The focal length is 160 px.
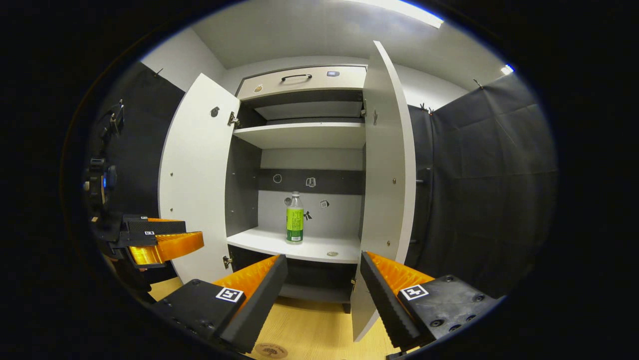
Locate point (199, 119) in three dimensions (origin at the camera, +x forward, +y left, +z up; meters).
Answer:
(0.328, 0.355, 0.214)

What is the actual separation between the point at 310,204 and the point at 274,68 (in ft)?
5.566

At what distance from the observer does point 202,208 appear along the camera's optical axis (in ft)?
1.240

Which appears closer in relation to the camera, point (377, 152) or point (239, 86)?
point (377, 152)

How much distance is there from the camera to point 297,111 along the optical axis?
2.143 ft

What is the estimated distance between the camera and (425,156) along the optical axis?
0.969 metres

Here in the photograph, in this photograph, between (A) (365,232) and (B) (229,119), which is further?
(B) (229,119)

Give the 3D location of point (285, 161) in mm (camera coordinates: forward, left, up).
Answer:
(708, 159, 118)

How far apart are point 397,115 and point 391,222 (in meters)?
0.165

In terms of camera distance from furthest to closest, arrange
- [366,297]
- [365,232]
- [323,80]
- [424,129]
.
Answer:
[424,129], [323,80], [365,232], [366,297]

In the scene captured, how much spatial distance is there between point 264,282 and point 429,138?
1.360 metres

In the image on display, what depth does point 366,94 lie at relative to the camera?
0.385 metres

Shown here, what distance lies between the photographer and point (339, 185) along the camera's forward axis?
66.5cm

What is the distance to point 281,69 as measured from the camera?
19.03 inches

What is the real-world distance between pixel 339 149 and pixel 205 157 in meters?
0.529

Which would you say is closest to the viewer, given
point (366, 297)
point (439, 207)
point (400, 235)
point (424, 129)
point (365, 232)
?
point (400, 235)

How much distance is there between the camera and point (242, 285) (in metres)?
0.079

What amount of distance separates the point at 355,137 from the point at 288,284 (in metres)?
0.706

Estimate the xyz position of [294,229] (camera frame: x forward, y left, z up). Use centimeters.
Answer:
(52.9, 9.2, -17.7)

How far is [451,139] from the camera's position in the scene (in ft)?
2.682

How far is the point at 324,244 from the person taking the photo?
533 millimetres

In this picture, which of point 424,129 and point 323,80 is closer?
point 323,80

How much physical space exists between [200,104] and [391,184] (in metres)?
0.542
